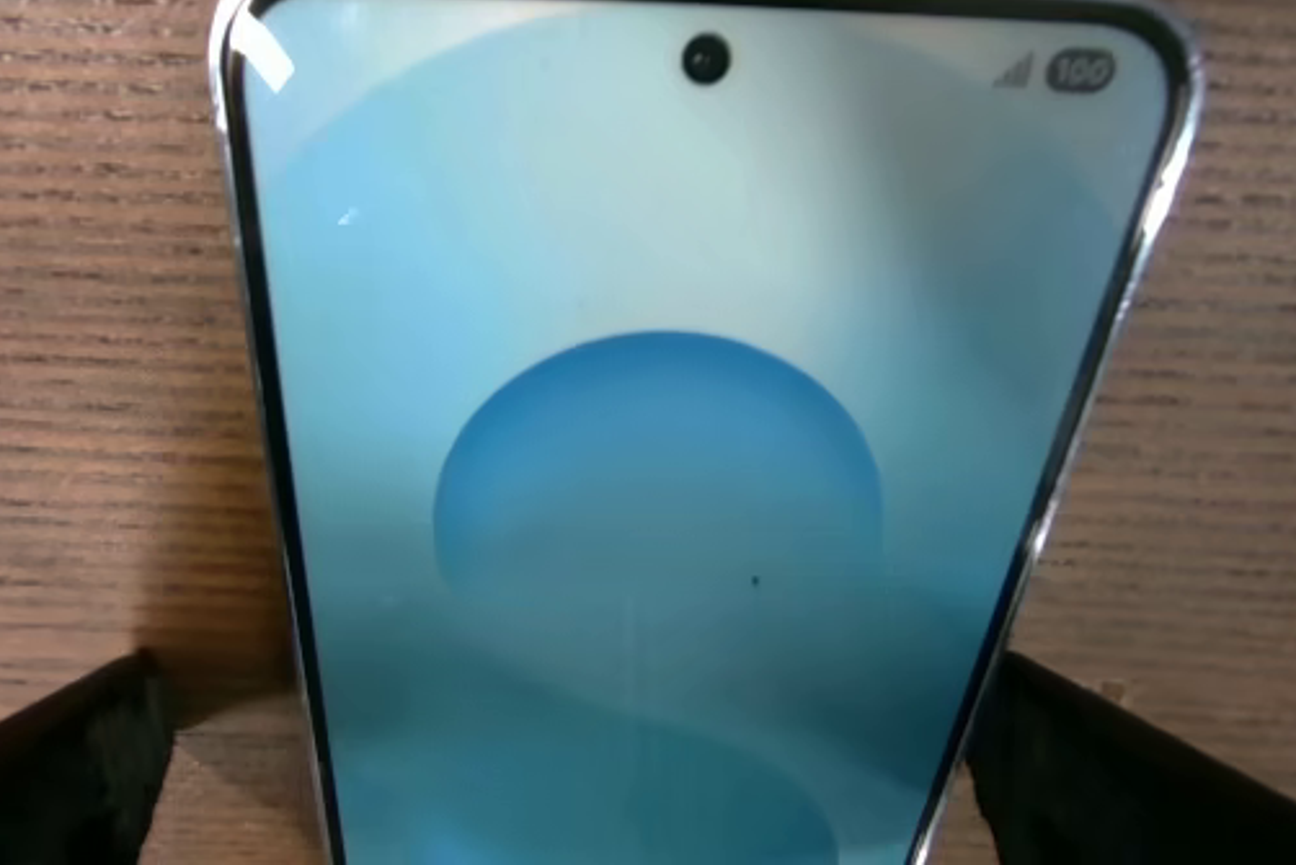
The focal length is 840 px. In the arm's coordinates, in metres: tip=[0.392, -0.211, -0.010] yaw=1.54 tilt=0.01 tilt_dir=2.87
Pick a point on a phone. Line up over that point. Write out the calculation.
Phone: at (698, 231)
Spot straight below the gripper: (568, 699)
Offset right in the image ≈ 0.009 m
Offset up in the image ≈ 0.055 m
Image right, in the arm's axes = (cos(yaw), sin(yaw)) = (cos(1.54), sin(1.54)) = (0.031, 1.000)
Image up, in the arm's axes = (-sin(yaw), cos(yaw)) = (-1.000, 0.031)
Move = offset right × image right + offset up × image up = 0.009 × (0.031, 1.000) + 0.055 × (-1.000, 0.031) = (-0.055, 0.011) m
Target = tip + move = (0.392, -0.211) + (-0.055, 0.011) = (0.337, -0.200) m
Distance to move = √((-0.055)² + 0.011²) = 0.056 m
Lined up to begin with (within 0.02 m)? 0.056 ≥ 0.02, so no
